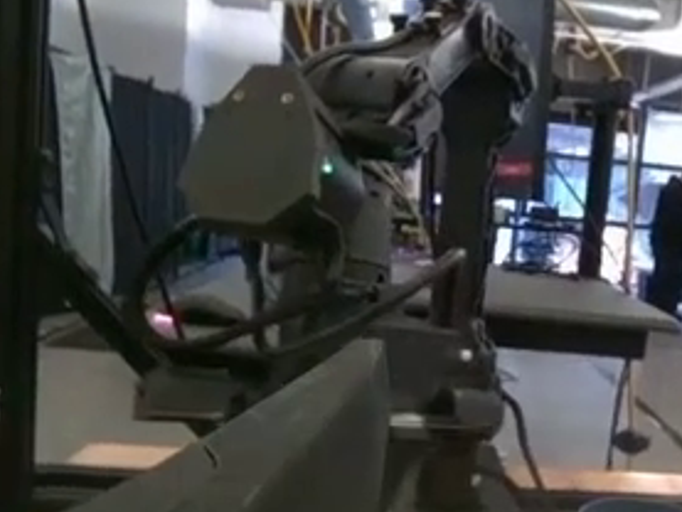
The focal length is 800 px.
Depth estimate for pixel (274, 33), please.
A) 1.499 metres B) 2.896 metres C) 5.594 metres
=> C) 5.594 metres
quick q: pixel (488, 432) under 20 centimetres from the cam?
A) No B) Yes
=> A) No
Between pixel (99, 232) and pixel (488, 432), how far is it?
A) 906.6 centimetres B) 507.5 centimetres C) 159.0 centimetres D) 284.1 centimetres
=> B) 507.5 centimetres
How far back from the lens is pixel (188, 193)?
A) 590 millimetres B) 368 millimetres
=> B) 368 millimetres
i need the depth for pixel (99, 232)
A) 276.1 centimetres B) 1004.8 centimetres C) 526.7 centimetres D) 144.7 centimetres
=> C) 526.7 centimetres
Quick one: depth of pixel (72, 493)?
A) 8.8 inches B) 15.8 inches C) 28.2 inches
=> C) 28.2 inches
